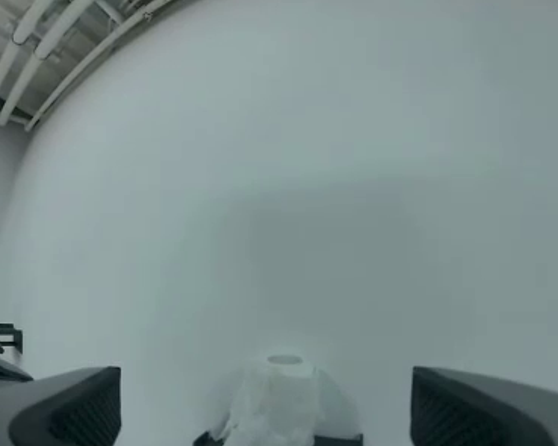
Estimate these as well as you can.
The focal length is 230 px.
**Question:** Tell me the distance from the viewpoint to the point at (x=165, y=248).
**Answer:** The depth of the point at (x=165, y=248) is 35.5 cm.

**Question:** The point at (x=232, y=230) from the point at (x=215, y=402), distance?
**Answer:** The point at (x=232, y=230) and the point at (x=215, y=402) are 24.9 cm apart.

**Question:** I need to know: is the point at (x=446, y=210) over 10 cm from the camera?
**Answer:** yes

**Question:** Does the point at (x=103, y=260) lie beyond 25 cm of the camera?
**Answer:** yes

